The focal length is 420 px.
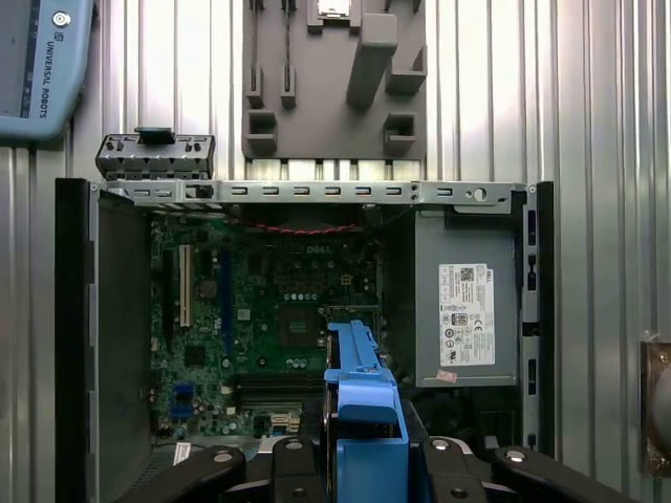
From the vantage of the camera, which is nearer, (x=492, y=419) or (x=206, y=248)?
(x=492, y=419)

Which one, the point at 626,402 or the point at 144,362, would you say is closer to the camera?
the point at 144,362

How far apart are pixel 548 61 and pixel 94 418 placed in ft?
1.918

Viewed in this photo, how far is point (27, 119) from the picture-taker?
420 mm

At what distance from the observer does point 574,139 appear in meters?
0.489

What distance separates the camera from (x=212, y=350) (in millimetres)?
444

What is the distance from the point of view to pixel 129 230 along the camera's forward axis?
375mm

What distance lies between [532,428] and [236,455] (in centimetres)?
27.8

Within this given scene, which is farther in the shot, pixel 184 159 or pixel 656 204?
pixel 656 204

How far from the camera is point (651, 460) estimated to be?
0.484m

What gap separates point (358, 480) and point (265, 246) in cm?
35.2

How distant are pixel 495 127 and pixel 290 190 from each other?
30.8 centimetres

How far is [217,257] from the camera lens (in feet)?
1.454

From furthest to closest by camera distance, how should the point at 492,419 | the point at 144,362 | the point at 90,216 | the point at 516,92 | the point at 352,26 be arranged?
the point at 516,92, the point at 352,26, the point at 144,362, the point at 492,419, the point at 90,216

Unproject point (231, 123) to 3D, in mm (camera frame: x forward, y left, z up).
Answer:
(468, 118, 152)

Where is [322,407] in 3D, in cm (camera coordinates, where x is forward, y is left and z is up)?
(13.8, 0.4, -5.0)

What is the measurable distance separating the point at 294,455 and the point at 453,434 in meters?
0.408

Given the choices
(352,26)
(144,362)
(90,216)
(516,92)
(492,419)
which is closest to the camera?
(90,216)

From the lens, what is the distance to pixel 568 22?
1.611 feet

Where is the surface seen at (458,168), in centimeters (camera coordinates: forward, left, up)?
(48.0, -14.3, 10.3)

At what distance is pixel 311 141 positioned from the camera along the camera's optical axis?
46.5 centimetres

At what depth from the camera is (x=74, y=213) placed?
28.8cm

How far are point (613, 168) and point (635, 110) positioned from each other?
76 millimetres
